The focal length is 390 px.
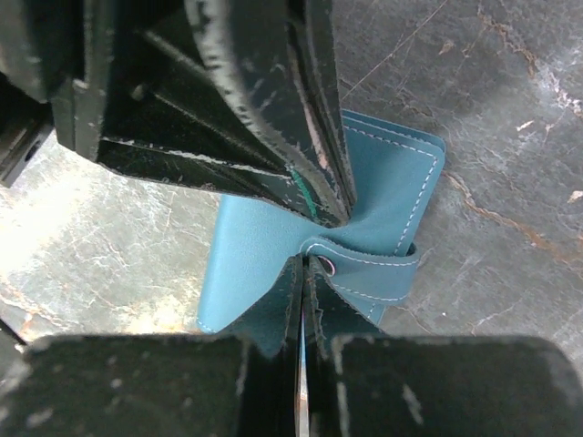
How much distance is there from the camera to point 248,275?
6.39 inches

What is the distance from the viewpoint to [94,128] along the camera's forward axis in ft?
0.282

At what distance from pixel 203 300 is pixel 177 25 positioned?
0.130 metres

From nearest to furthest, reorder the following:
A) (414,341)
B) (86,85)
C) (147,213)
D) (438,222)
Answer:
1. (414,341)
2. (86,85)
3. (438,222)
4. (147,213)

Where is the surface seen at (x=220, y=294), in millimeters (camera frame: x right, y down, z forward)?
(-29, 32, 167)

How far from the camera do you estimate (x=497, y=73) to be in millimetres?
133

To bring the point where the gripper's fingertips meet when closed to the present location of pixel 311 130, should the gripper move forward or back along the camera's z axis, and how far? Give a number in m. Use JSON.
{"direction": "back", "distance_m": 0.058}

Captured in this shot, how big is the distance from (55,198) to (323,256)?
5.24 inches

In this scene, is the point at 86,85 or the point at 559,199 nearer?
the point at 86,85

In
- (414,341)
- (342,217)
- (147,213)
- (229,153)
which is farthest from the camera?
(147,213)

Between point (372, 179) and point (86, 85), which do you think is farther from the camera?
point (372, 179)

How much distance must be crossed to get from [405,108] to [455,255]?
62 millimetres

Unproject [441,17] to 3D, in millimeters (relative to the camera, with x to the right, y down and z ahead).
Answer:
(51, -68, 132)

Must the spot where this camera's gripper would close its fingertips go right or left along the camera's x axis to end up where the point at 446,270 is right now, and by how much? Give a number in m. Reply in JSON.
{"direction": "right", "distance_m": 0.060}

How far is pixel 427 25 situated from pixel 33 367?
0.145 meters

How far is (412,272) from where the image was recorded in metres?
0.146

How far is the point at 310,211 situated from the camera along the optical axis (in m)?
0.130

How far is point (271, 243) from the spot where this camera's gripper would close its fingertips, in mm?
16

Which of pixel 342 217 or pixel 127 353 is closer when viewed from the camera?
pixel 127 353

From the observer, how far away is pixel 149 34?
0.197 feet

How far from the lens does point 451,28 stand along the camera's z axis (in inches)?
5.19

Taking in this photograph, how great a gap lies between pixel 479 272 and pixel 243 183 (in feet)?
0.337

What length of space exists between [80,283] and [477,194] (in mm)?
191

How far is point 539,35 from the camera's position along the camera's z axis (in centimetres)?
12.7

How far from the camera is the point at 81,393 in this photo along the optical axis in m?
0.031

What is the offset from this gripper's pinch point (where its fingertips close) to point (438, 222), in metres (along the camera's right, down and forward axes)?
(0.054, -0.016, 0.005)

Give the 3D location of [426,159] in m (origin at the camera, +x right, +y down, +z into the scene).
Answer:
(0.047, -0.020, 0.134)
